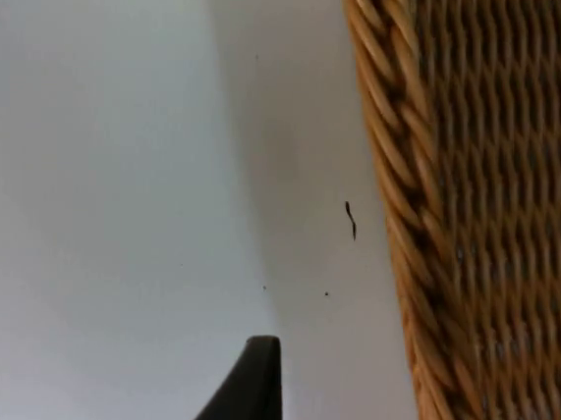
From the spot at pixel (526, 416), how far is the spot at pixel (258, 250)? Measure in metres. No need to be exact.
Best guess: 0.11 metres.

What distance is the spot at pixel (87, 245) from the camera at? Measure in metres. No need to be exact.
0.19 metres or so.

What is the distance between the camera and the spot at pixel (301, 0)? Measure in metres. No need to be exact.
About 0.21 metres.

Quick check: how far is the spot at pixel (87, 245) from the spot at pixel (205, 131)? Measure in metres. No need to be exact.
The distance is about 0.05 metres.

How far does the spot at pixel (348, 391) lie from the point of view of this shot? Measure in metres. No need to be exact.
I'd say 0.21 metres.

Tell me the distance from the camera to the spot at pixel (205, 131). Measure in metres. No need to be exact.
Close to 0.20 metres.

